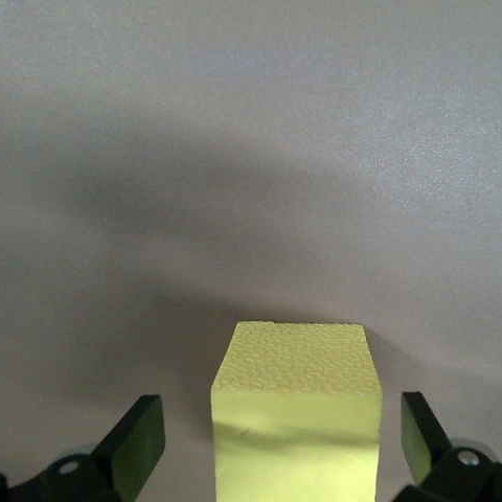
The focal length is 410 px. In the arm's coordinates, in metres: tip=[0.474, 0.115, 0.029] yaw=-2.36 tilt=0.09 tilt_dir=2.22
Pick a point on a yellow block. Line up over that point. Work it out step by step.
Yellow block: pixel (297, 391)
Where the gripper would land: (283, 400)
Offset right in the picture: about 0.007 m
Offset up in the picture: about 0.017 m
Picture right, in the arm's axes = (cos(yaw), sin(yaw)) = (cos(-2.36), sin(-2.36)) = (-0.710, -0.704)
Picture up, in the arm's axes = (-sin(yaw), cos(yaw)) = (0.704, -0.710)
Move = offset right * picture right + offset up * picture up = 0.007 * (-0.710, -0.704) + 0.017 * (0.704, -0.710) = (0.007, -0.017) m
New position = tip + move = (0.474, 0.115) + (0.007, -0.017) = (0.481, 0.098) m
Distance to move = sqrt(0.007^2 + (-0.017)^2) = 0.018 m
Lined up before moving (within 0.02 m)? 0.018 < 0.02, so yes
